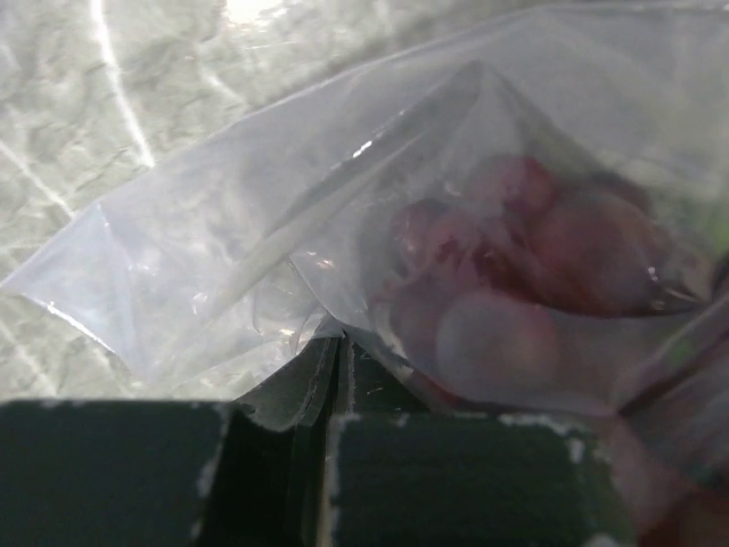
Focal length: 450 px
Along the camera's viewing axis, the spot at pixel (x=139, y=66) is 10.8 centimeters out.
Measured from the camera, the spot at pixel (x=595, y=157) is 11.0 centimeters away.
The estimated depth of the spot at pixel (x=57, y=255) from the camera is 14.8 centimeters.
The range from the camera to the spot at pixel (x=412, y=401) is 8.2 centimeters.
